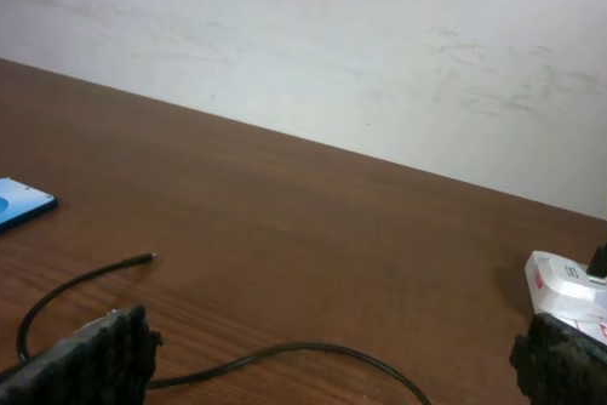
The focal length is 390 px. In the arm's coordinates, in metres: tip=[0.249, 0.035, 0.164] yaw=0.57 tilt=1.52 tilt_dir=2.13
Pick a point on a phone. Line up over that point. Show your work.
Phone: at (0, 204)
Spot straight below the gripper: below the image
Offset right in the image ≈ -0.300 m
Offset up in the image ≈ 0.246 m
Image right, in the arm's axes = (cos(yaw), sin(yaw)) = (cos(0.57), sin(0.57)) = (0.842, 0.540)
Image up, in the arm's axes = (-sin(yaw), cos(yaw)) = (-0.540, 0.842)
Move = offset right × image right + offset up × image up = -0.300 × (0.842, 0.540) + 0.246 × (-0.540, 0.842) = (-0.385, 0.045) m
New position = tip + move = (0.249, 0.035) + (-0.385, 0.045) = (-0.136, 0.080) m
Distance to move = √((-0.385)² + 0.045²) = 0.388 m
Lined up to begin with (within 0.02 m)? 0.388 ≥ 0.02, so no
